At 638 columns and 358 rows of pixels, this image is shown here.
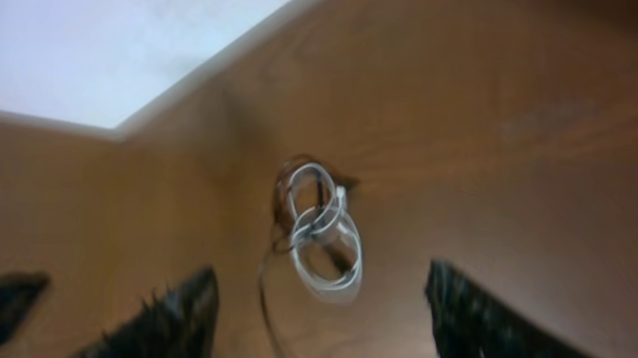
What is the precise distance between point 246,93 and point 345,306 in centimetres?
41.0

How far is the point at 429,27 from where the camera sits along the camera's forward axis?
0.396 metres

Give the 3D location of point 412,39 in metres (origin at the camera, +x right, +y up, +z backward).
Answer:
(0.117, 0.176, -0.409)

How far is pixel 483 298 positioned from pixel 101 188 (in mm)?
1172

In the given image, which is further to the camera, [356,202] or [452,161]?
[356,202]

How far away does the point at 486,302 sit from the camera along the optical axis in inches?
2.71

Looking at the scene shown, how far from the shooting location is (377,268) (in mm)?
412

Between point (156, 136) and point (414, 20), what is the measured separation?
2.259 feet

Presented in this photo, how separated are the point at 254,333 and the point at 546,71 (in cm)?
54.1

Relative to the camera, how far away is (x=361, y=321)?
1.379 ft

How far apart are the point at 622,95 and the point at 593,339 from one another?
0.698ft

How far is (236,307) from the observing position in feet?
1.885

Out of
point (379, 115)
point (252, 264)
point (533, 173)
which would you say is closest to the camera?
point (533, 173)

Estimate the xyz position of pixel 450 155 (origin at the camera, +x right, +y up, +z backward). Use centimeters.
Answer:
(14.8, 2.7, -36.8)

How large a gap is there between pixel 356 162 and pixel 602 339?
0.300 meters

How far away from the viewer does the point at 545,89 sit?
0.317m

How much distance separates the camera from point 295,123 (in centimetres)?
52.2

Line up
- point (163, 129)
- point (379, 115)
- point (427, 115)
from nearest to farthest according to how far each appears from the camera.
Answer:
point (427, 115)
point (379, 115)
point (163, 129)

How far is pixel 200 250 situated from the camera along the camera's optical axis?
659 millimetres

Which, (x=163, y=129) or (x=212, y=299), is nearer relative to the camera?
(x=212, y=299)

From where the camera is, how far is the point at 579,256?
11.45 inches

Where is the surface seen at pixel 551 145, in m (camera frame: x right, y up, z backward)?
(0.222, 0.032, -0.310)

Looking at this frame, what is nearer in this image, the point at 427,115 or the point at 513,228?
the point at 513,228
